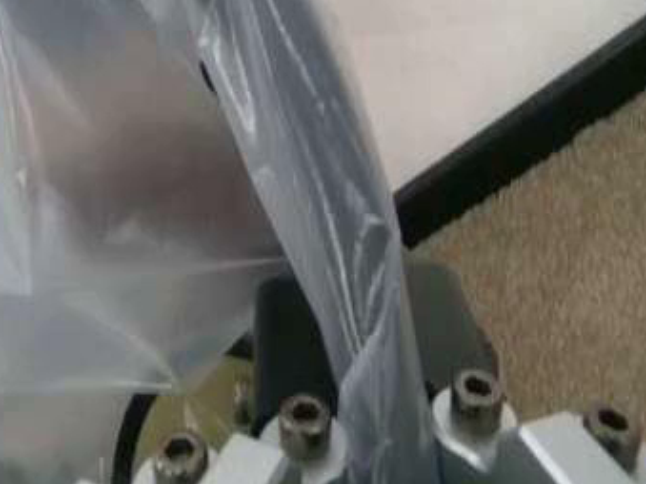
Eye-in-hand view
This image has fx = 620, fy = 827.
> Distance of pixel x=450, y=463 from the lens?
92 mm.
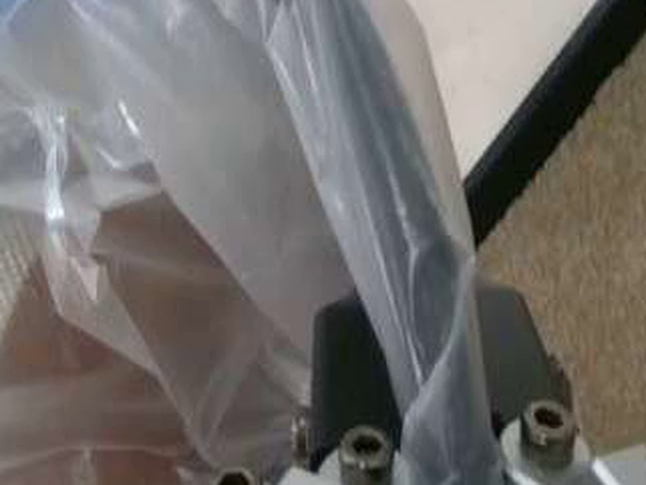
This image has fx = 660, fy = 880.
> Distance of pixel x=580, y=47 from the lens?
488 mm.
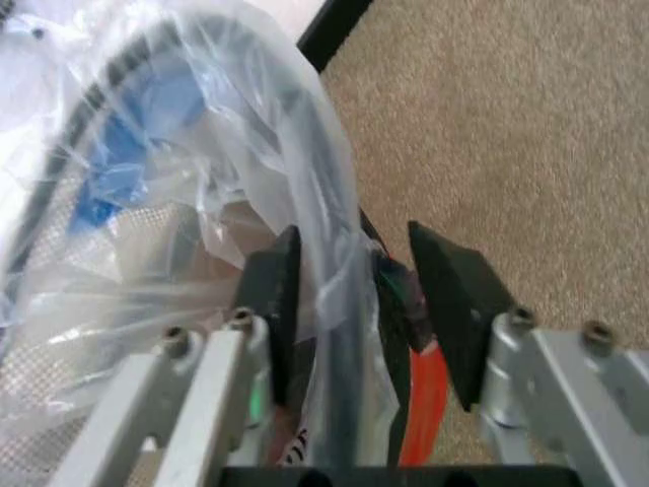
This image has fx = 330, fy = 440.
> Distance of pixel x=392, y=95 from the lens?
388 mm.
